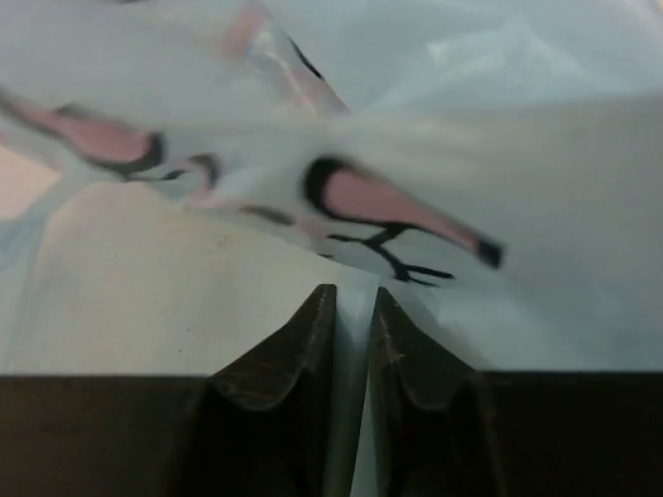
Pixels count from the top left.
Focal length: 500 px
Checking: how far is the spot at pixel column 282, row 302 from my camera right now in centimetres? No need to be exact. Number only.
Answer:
17
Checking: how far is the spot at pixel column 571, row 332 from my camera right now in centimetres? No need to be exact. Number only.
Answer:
13
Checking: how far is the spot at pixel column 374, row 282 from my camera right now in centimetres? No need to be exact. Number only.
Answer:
15
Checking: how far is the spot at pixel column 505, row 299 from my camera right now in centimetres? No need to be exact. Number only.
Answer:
14
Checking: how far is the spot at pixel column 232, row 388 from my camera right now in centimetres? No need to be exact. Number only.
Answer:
8
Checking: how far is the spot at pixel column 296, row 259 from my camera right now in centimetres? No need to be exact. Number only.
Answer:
17
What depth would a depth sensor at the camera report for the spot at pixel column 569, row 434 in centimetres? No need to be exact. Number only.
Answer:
3
